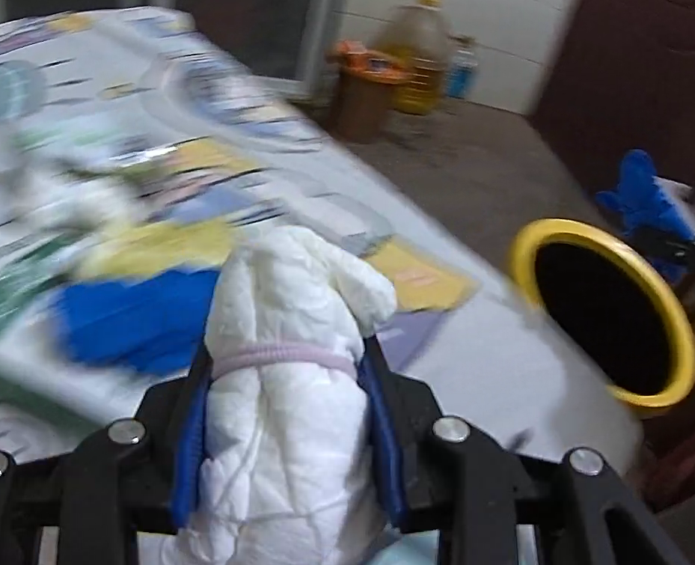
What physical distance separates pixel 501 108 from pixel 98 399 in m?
2.317

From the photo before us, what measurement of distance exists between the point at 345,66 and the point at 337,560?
4.740 feet

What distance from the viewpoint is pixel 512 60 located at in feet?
6.262

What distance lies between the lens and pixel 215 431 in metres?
0.087

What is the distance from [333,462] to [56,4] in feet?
4.856

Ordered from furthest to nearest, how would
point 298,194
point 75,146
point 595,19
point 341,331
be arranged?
point 595,19
point 298,194
point 75,146
point 341,331

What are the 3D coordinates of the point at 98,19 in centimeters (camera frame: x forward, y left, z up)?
(50.3, 34.6, 36.9)

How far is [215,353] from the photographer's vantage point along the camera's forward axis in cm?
9.9

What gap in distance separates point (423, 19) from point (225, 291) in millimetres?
1807

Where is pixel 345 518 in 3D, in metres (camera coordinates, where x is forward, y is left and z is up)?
(0.082, -0.001, -0.046)

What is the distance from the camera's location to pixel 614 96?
59.80 inches

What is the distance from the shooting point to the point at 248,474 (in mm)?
81

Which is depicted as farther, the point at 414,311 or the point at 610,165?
the point at 610,165

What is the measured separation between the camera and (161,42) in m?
0.496

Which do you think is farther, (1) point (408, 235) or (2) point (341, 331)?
(1) point (408, 235)

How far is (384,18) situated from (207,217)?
175.5 centimetres

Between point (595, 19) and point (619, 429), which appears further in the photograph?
point (595, 19)

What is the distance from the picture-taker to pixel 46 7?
962 millimetres

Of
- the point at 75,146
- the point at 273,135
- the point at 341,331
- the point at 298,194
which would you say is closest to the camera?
the point at 341,331

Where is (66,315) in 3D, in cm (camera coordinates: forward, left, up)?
(17.0, 11.8, -1.7)

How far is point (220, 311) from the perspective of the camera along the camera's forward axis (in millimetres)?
104

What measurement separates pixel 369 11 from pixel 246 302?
75.79 inches

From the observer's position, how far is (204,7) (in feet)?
3.612
